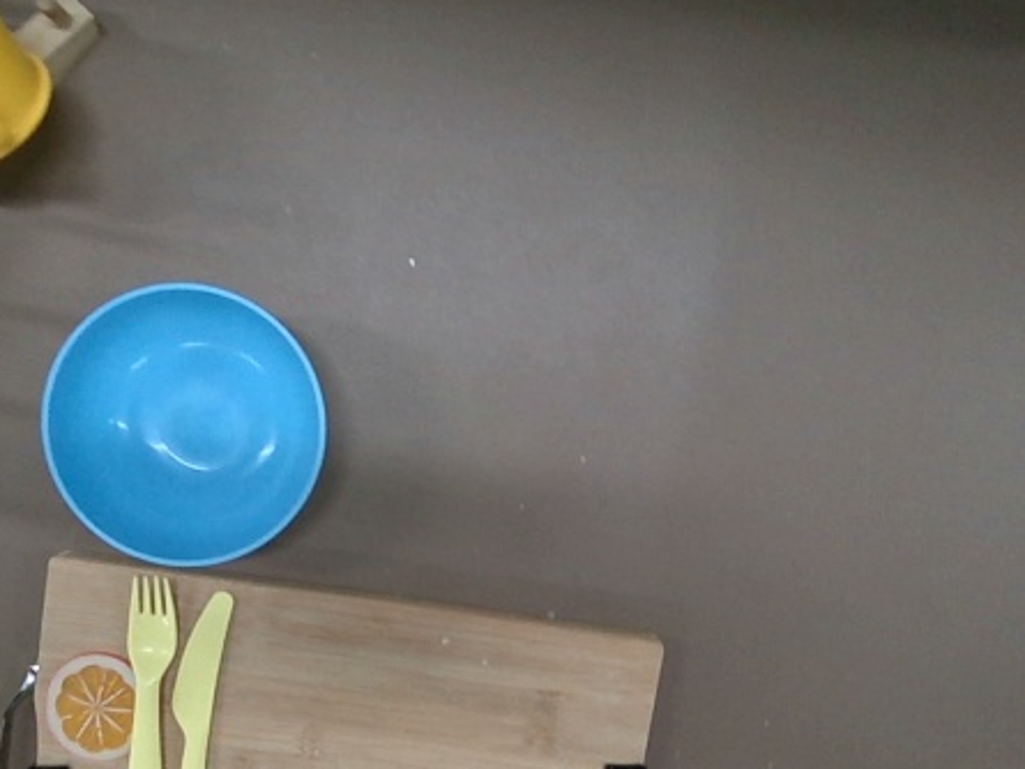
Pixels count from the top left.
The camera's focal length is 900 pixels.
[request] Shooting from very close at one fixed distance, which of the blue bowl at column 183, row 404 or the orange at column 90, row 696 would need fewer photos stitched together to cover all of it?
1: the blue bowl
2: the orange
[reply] 2
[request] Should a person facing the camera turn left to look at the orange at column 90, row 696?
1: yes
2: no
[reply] 2
